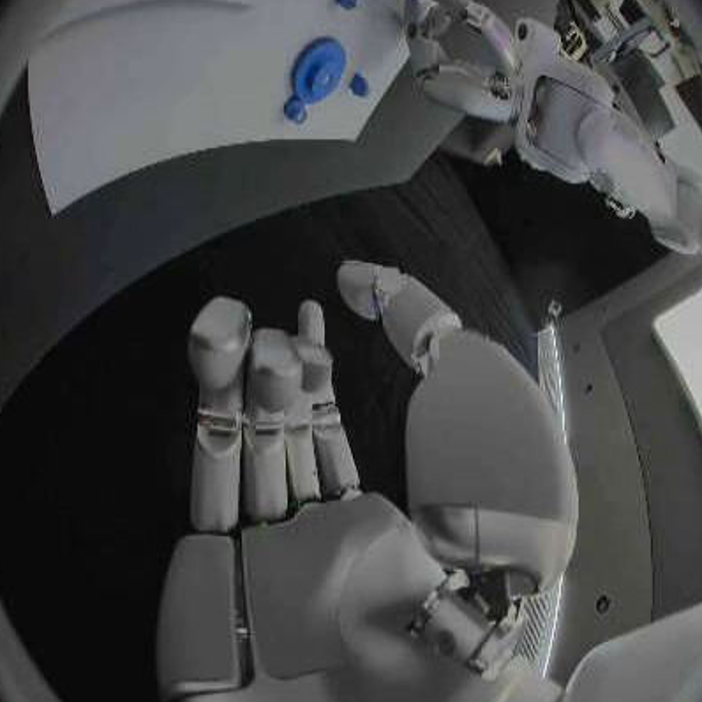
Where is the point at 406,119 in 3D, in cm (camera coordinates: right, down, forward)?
(10.5, -36.9, 37.7)

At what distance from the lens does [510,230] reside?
2.230 m

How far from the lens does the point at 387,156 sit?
47.0 centimetres

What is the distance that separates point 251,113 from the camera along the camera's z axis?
174mm

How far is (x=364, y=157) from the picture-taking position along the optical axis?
0.414 m

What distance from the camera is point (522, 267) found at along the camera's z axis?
7.587 feet

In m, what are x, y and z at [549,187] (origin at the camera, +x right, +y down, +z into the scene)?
(2.136, -1.452, 1.794)

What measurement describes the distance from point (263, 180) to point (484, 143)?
1429mm

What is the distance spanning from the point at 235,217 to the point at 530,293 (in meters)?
3.160

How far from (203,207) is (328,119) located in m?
0.179

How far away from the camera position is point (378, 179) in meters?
0.550

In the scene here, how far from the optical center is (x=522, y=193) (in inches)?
78.35

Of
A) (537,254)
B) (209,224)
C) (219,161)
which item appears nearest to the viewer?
(219,161)

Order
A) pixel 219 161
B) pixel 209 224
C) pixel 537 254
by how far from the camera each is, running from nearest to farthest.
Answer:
1. pixel 219 161
2. pixel 209 224
3. pixel 537 254

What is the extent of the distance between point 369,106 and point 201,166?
0.244 meters

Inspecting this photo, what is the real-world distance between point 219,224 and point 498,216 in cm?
290.6

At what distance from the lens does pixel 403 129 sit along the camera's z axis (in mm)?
406

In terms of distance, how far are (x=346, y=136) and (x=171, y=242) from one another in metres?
0.275

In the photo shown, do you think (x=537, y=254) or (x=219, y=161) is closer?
(x=219, y=161)

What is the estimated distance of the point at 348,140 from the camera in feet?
1.071

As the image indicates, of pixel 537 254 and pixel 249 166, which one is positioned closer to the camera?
pixel 249 166

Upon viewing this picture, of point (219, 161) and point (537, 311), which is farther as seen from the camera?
point (537, 311)

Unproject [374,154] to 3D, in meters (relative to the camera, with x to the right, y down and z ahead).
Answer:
(0.046, -0.326, 0.427)
